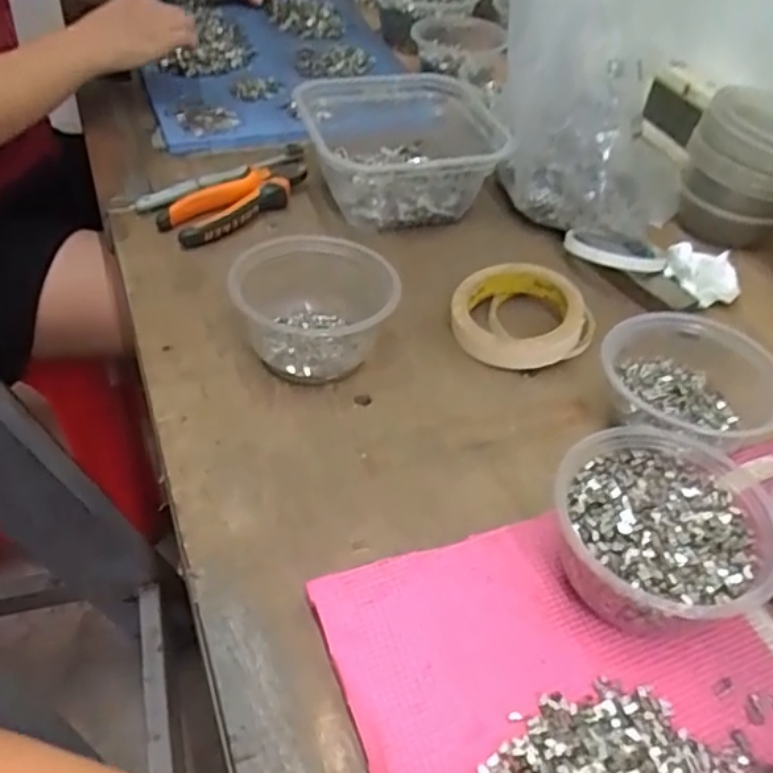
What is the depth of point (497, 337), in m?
0.57
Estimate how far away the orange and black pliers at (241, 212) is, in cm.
68.1
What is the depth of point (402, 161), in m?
0.68
